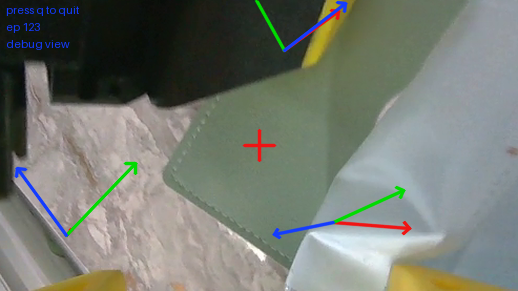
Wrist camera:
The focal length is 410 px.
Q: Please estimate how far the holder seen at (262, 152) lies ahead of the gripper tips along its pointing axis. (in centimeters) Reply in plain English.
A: Close to 5.0 cm.
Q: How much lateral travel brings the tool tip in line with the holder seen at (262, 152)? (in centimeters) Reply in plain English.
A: 0.2 cm right, approximately.
